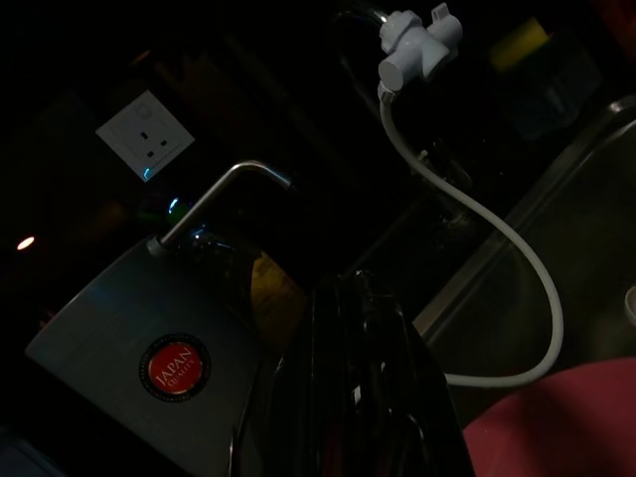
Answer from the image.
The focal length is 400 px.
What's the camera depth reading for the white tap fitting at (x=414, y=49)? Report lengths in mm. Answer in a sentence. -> I'd estimate 346mm.
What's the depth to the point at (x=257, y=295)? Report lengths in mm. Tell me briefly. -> Depth: 477mm.
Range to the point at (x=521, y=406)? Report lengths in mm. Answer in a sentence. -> The point at (x=521, y=406) sits about 196mm away.
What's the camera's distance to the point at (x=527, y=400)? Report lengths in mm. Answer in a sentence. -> It's roughly 195mm from the lens.
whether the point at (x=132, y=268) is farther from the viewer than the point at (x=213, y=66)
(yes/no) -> no
